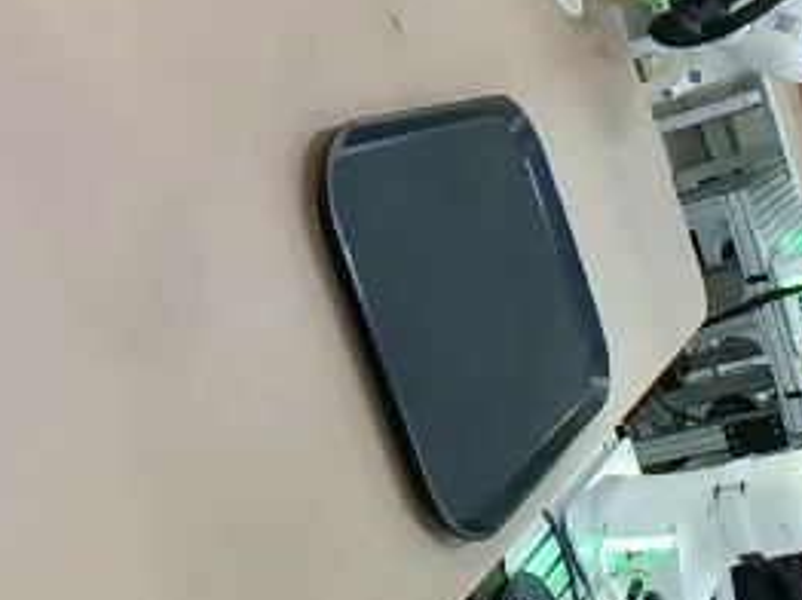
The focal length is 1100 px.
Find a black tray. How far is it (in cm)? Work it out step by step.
Location: (454, 246)
Opposite edges: (408, 114), (532, 485)
Size in pixels = sqrt((532 - 408)^2 + (485 - 114)^2) = 391 px
Physical size ≈ 26.5 cm
Depth = focal length * physical size / size in pixels = 1100 * 26.5 / 391 = 74.6 cm
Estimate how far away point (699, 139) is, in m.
3.125
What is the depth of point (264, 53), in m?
0.588
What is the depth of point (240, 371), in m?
0.517
